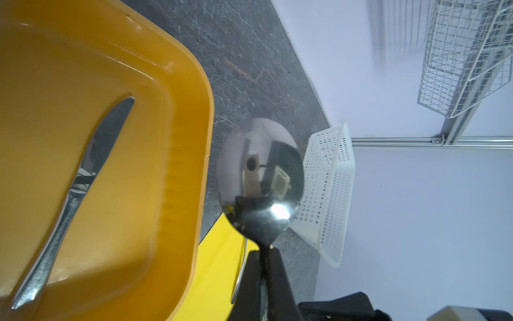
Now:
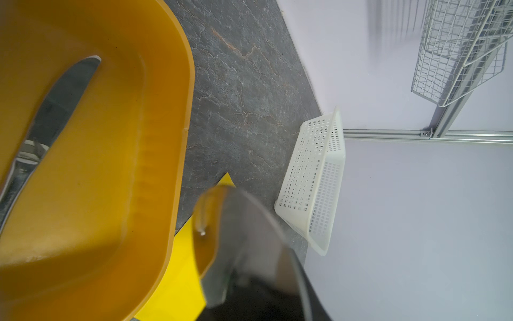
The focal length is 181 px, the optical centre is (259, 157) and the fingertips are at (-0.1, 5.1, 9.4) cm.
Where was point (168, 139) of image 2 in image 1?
[191, 165]
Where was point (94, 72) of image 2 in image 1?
[130, 111]
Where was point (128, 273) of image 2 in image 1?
[158, 287]
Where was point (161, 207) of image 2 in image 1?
[186, 226]
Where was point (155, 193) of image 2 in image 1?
[179, 213]
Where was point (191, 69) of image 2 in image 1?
[210, 104]
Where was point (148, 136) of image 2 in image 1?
[172, 162]
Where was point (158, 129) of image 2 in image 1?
[182, 156]
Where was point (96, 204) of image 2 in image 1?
[129, 225]
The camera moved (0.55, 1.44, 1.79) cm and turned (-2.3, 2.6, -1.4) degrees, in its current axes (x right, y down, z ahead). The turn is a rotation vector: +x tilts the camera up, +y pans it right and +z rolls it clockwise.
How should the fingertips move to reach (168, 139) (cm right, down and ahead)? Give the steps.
Match in image 1: (191, 165)
Lens distortion: small, but non-square pixels can throw off triangulation
Depth ≈ 17.3 cm
Right of the camera = (x - centre x) × depth / focal length = (168 - 259) × 17.3 / 181 = -8.7 cm
Down from the camera = (y - centre y) × depth / focal length = (139 - 157) × 17.3 / 181 = -1.7 cm
From the fingertips = (right, down, depth) - fingertips = (-8.7, -1.7, 17.3) - (-0.1, 5.1, 9.4) = (-8.6, -6.8, 7.9) cm
Between the fingers? no
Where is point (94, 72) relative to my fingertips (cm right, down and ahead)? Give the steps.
Match in image 1: (130, 111)
Lens distortion: small, but non-square pixels can throw off triangulation
Depth ≈ 15.7 cm
Right of the camera ≈ -14.4 cm
Down from the camera ≈ -6.9 cm
From the fingertips = (right, down, depth) - fingertips = (-14.4, -6.9, 15.7) - (-0.1, 5.1, 9.4) = (-14.3, -12.0, 6.3) cm
Between the fingers? no
